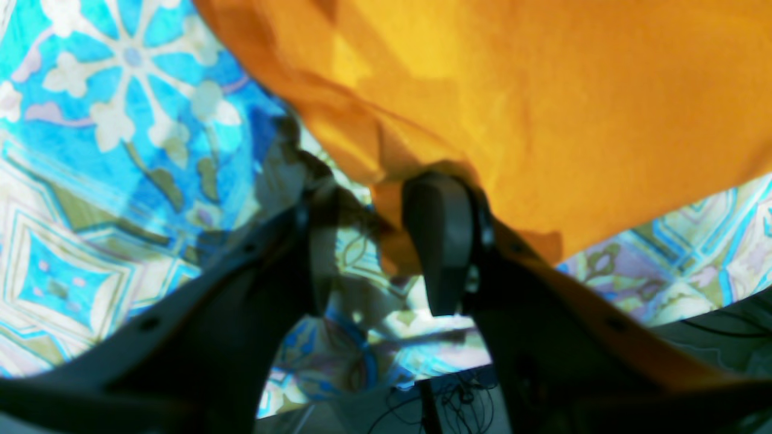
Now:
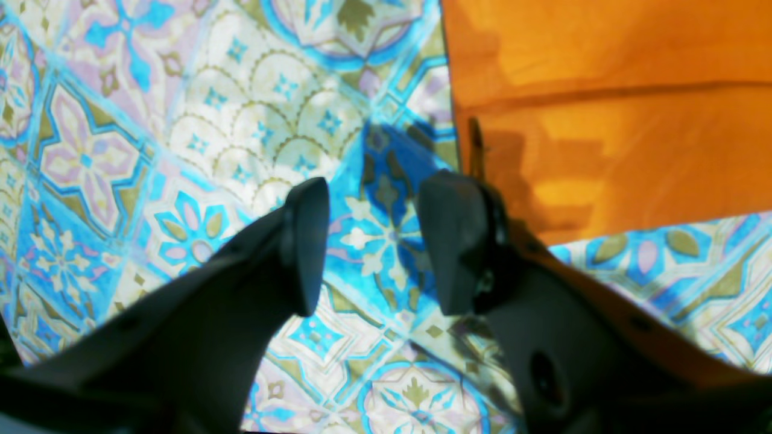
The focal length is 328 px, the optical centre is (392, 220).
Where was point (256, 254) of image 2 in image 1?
on the gripper
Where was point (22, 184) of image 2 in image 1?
out of view
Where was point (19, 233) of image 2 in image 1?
out of view
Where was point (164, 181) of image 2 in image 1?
out of view
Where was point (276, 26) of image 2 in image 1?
out of view
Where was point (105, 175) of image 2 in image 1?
out of view
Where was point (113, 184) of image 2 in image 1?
out of view
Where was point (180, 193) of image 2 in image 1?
out of view
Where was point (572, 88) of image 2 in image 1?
out of view
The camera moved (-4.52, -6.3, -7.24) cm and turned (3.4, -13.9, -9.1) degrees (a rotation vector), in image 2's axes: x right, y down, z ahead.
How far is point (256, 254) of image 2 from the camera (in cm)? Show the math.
Same point in image 1: it moves with the camera, so can't triangulate
Estimated depth: about 8.2 cm
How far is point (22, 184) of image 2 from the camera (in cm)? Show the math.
Same point in image 1: out of view, so can't triangulate
Estimated depth: about 23.9 cm
